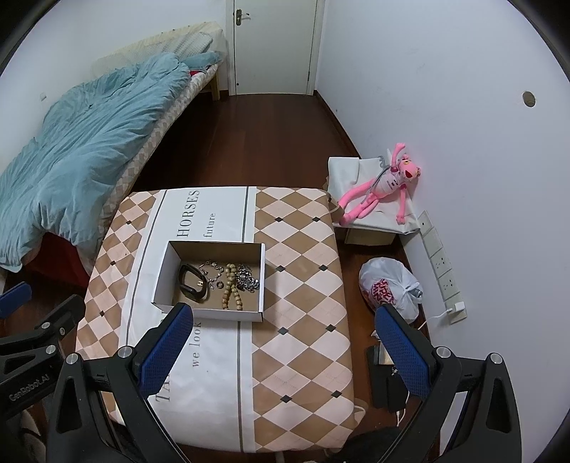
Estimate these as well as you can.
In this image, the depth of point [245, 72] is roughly 176.5 cm.
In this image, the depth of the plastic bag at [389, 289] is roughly 67.2 cm.
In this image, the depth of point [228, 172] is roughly 124.0 cm.
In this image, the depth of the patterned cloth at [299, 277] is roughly 41.1 cm.
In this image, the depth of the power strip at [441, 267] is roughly 64.4 cm.
